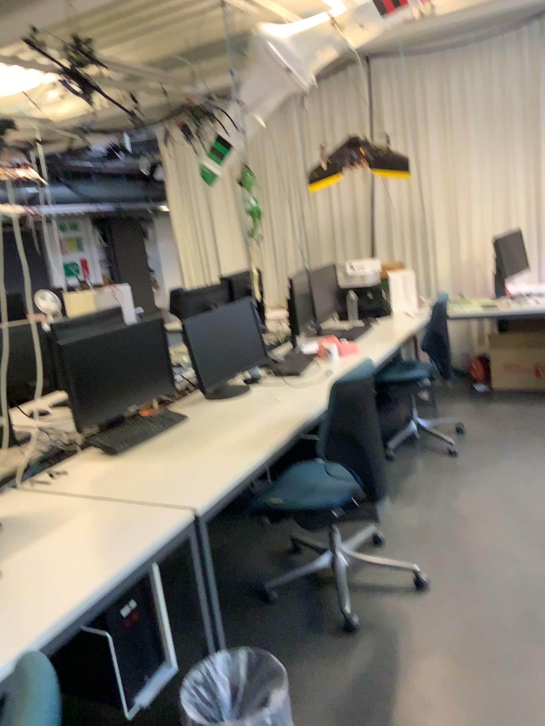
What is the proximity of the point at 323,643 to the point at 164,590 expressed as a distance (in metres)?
0.65

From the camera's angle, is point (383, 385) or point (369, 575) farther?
point (383, 385)

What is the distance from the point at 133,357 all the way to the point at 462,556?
1702 mm

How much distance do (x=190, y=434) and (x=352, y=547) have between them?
3.00 feet

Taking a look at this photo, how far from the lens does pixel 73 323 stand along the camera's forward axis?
2.54 m

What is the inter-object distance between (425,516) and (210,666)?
1.63 meters

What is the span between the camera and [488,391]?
4.87 metres

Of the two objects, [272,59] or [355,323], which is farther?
[355,323]

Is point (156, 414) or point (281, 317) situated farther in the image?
point (281, 317)

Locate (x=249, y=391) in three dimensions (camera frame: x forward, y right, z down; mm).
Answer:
(3109, -122, 157)

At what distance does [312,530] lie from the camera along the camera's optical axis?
2.76m

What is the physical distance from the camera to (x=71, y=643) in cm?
181

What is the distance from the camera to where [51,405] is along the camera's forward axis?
8.32ft

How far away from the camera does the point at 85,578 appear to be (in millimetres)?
1529

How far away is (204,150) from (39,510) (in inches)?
75.0

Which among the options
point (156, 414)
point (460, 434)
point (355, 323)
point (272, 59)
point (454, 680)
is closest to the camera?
point (454, 680)

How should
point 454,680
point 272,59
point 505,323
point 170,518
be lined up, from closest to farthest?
point 170,518 < point 454,680 < point 272,59 < point 505,323

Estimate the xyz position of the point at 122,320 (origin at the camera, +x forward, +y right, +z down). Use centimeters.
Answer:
(279, -70, -19)

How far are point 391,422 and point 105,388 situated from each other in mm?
1792

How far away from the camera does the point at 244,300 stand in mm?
3348

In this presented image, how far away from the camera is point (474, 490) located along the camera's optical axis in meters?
3.31

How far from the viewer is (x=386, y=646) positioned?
86.5 inches

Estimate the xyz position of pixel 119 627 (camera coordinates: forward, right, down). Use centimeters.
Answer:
(183, -47, 80)
